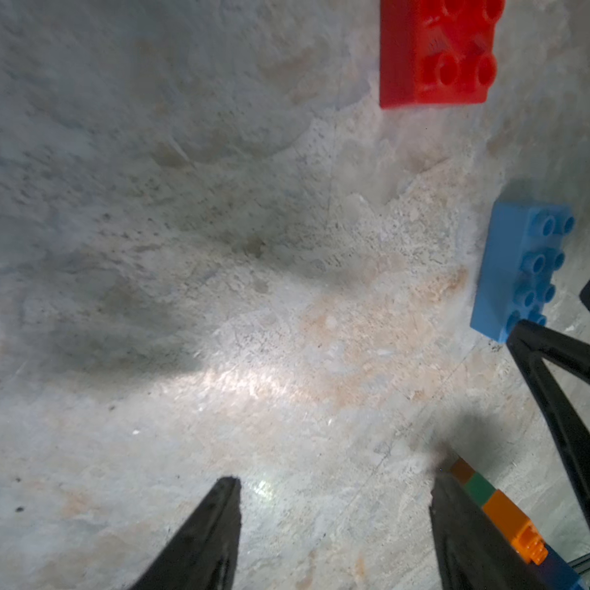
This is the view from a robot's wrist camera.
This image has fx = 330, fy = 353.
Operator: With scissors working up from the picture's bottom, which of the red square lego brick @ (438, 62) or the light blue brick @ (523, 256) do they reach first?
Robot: the light blue brick
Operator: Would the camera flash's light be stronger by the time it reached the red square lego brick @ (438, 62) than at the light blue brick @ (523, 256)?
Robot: yes
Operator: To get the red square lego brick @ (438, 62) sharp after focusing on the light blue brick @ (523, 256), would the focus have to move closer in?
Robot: yes
